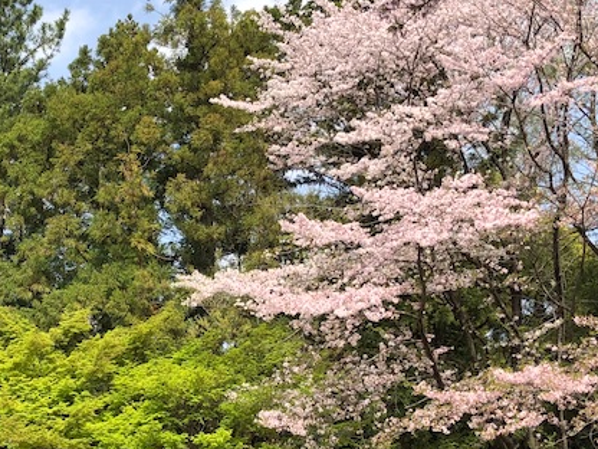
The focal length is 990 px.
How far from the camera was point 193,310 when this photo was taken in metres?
18.9

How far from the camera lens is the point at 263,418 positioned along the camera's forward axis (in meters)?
13.6

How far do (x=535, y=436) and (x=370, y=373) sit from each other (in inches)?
106

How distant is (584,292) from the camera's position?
18.8m

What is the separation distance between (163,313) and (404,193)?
4.72 m

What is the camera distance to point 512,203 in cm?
1415

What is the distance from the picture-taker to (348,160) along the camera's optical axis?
17.5 m

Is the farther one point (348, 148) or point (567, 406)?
point (348, 148)

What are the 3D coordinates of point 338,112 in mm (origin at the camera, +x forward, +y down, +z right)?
(17706, -1905, 632)

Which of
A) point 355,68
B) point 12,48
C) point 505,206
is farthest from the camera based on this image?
point 12,48

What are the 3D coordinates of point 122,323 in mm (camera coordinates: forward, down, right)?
(18335, 1843, -3302)

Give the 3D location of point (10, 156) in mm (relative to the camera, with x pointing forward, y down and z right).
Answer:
(21745, -1566, -6452)

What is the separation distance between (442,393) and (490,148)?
5008mm

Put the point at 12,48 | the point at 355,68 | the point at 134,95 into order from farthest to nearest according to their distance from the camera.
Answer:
1. the point at 12,48
2. the point at 134,95
3. the point at 355,68

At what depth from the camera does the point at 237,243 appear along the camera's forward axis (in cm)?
1909

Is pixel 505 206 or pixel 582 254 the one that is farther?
pixel 582 254

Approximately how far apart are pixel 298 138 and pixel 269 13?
334 centimetres

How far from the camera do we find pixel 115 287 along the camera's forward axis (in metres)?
18.5

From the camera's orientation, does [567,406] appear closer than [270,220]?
Yes

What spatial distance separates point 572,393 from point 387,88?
612 centimetres

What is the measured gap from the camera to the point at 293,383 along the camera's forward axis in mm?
14691

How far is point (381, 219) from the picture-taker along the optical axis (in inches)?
601

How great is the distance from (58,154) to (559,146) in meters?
9.77
